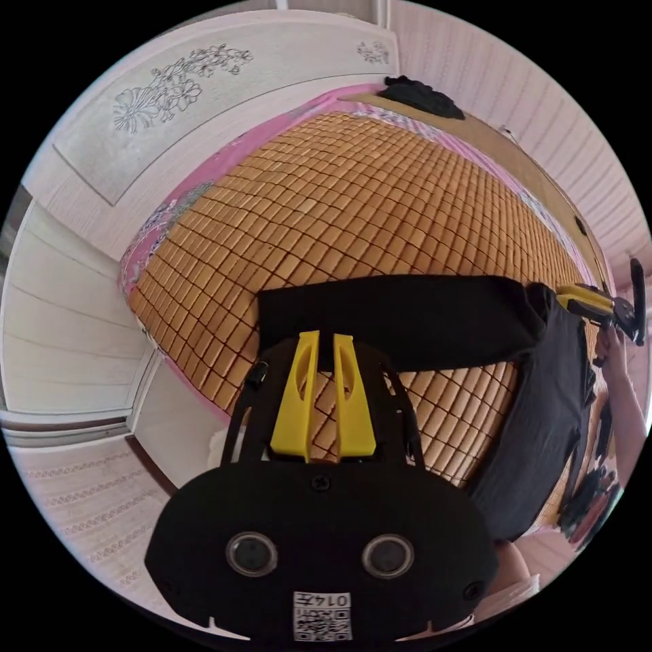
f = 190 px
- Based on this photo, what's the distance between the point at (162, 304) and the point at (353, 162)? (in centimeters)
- 51.8 cm.
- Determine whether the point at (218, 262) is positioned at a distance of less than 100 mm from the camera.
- No.
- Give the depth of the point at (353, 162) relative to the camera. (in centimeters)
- 34.1 cm.
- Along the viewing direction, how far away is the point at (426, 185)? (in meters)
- 0.328 m.
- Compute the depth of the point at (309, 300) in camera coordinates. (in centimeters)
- 27.3 cm.
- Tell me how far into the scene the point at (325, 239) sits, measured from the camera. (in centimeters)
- 29.6 cm.
